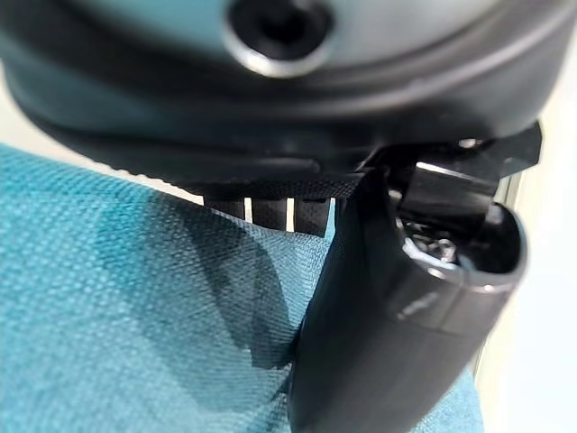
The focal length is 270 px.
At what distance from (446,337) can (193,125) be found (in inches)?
2.89

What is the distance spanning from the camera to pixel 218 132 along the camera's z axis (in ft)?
0.185

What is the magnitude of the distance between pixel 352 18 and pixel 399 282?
0.051m

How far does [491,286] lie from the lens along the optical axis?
0.192ft

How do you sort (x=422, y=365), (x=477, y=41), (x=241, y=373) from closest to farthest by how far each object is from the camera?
(x=477, y=41), (x=422, y=365), (x=241, y=373)

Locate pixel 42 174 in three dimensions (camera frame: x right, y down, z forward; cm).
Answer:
(-6.9, -1.4, 7.2)

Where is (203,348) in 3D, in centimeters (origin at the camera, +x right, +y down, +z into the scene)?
(-3.1, 3.8, 8.6)

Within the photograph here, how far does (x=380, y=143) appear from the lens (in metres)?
0.061

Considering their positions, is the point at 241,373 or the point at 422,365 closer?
the point at 422,365

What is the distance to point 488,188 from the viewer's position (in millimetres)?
69

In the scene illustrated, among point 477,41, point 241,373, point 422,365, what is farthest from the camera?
point 241,373

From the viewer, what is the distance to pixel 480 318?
6.2cm

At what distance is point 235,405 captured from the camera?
0.291 ft

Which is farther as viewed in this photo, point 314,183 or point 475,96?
point 314,183

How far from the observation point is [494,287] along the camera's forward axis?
59mm

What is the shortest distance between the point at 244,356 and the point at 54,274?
0.192ft

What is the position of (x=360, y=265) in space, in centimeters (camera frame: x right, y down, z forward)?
(1.5, 1.0, 7.0)

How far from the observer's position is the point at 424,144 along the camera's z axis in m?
0.070

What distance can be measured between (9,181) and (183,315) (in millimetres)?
56

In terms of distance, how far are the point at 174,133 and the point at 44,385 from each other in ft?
0.210

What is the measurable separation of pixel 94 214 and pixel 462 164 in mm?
101

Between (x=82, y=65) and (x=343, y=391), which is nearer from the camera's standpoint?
(x=82, y=65)

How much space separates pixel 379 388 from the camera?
0.249 ft
